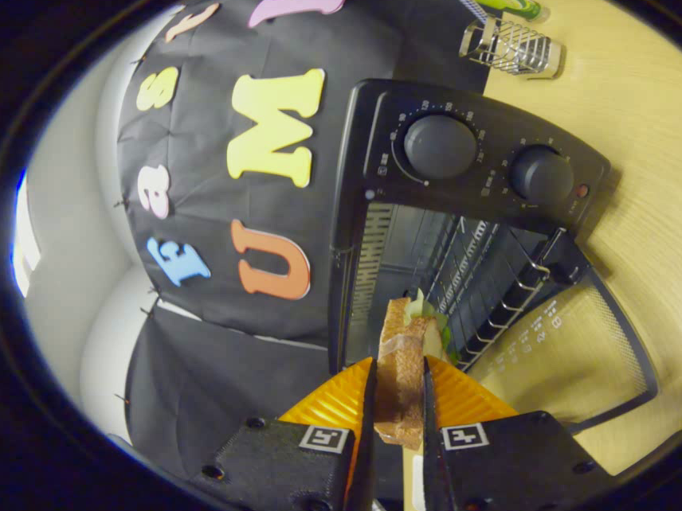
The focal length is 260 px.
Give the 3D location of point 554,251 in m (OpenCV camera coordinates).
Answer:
(0.131, -0.003, 0.124)

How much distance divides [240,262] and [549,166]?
36.08 inches

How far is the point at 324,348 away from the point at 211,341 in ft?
1.760

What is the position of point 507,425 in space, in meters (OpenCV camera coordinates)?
(0.047, 0.062, 0.052)

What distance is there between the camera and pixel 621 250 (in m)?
0.099

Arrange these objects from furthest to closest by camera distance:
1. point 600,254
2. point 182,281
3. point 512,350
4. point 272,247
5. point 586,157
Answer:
point 182,281
point 272,247
point 512,350
point 600,254
point 586,157

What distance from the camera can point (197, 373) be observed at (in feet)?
3.097

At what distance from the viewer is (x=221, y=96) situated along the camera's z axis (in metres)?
0.594

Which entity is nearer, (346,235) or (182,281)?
(346,235)

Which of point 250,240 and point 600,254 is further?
point 250,240

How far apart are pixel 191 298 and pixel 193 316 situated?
11.0 cm

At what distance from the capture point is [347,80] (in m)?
0.460

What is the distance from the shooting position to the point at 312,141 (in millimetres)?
574

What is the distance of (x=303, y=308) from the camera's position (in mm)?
900

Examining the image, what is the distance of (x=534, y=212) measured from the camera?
0.117m

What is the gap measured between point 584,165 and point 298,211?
2.156ft

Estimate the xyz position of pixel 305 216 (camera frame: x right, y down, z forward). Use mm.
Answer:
(-98, -118, 696)

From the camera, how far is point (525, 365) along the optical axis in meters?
0.187

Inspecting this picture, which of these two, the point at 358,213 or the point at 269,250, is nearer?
the point at 358,213

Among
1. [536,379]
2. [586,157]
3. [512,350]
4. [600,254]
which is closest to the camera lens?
[586,157]

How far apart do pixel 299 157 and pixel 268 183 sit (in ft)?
0.429

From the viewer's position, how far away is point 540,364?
16.6cm

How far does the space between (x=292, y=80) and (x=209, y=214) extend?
21.79 inches
